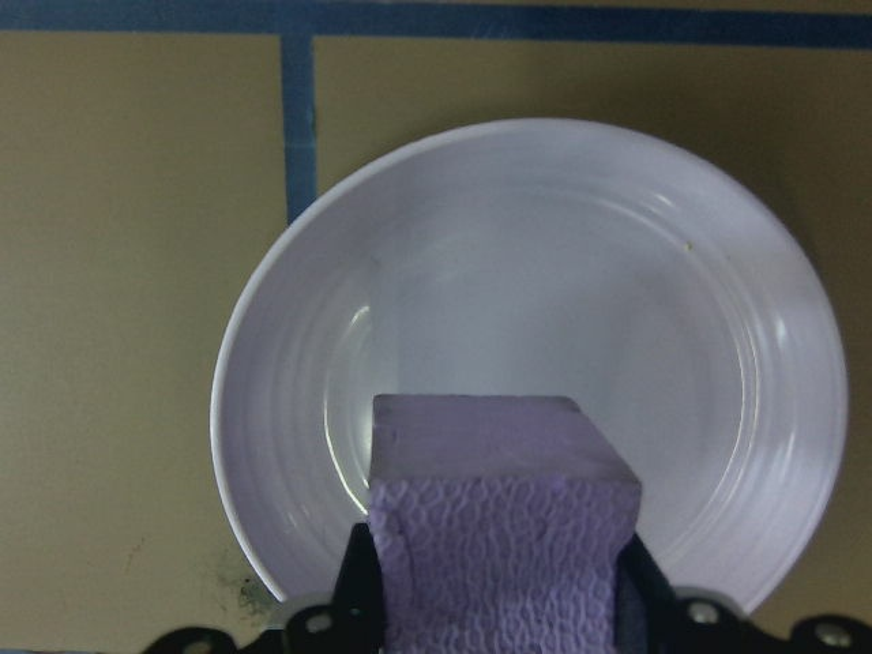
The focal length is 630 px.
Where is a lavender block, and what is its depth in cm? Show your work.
Location: (504, 503)
Edges: (369, 524), (634, 524)
Size in the image = 634 - 369 = 265 px
True size ≈ 5.4 cm
Distance = focal length * true size / size in the image = 630 * 5.4 / 265 = 12.8 cm
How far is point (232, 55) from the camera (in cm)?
19.2
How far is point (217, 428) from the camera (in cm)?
19.7
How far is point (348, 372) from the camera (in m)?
0.214
